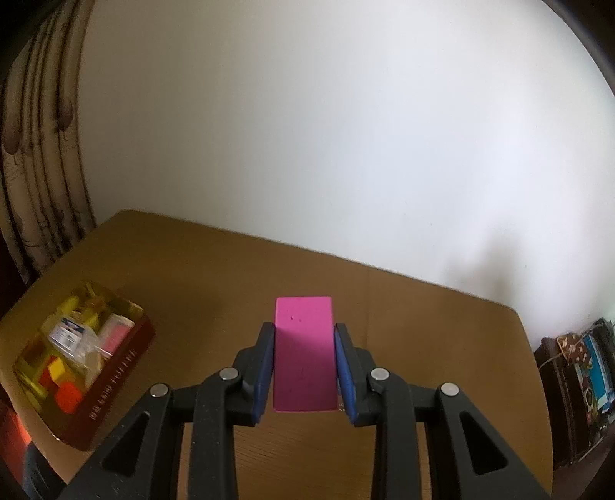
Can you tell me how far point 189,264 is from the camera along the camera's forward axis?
44.9 centimetres

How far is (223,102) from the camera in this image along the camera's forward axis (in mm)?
384

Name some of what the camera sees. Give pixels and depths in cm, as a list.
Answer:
- pink block [303,354]: 10.6 cm

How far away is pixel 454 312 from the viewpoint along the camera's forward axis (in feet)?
1.450

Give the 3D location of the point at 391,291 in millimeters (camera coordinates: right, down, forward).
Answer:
(173, 45, 470)

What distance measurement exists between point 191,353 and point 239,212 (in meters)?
0.341

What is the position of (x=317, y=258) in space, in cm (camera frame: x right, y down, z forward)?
(2.5, -2.5, 52.5)

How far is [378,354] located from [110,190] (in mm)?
905

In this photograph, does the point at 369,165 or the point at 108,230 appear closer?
the point at 369,165

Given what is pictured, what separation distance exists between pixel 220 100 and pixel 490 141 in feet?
1.771

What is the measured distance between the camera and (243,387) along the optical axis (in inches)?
2.82

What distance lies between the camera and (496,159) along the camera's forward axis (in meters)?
0.322

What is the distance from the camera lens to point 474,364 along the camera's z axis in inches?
13.26

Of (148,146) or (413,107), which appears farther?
(148,146)

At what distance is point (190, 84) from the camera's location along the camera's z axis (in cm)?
36.1

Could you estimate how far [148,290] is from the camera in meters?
0.374

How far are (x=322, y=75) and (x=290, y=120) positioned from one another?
107mm

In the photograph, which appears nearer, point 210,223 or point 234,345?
point 234,345
